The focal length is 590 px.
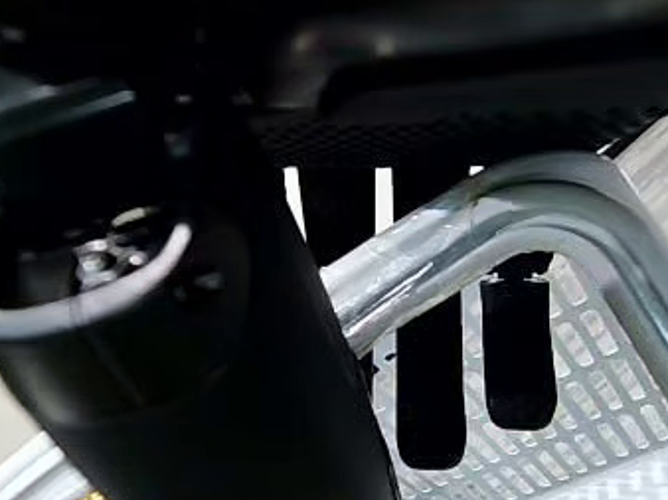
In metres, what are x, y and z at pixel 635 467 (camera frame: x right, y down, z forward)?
(0.182, 0.130, 0.333)

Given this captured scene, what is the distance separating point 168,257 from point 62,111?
0.017 meters

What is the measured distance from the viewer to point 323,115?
0.070 metres

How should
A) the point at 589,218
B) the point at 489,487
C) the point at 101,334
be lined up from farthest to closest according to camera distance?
1. the point at 489,487
2. the point at 589,218
3. the point at 101,334

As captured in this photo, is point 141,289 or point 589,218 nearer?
point 141,289

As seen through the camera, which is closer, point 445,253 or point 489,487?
point 445,253

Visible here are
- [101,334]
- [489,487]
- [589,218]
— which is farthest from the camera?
[489,487]

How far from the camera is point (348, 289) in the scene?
83mm

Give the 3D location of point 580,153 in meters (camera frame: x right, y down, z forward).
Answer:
(0.031, -0.012, 0.077)

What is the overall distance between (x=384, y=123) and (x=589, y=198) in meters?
0.027

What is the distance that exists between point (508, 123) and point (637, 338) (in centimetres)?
3.6

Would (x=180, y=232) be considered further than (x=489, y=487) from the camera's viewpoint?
No

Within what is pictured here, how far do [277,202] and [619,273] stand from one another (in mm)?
45

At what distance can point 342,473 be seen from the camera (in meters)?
0.068

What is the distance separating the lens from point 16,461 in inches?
5.53

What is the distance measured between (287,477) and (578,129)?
0.174ft

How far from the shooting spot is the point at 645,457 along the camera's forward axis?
1.084ft

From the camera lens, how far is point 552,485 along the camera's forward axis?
0.355 meters

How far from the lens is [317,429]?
64 mm

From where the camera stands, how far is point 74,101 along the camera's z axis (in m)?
0.059

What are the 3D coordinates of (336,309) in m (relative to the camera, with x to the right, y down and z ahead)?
(0.000, 0.008, 0.083)

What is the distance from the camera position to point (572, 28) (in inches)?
2.31
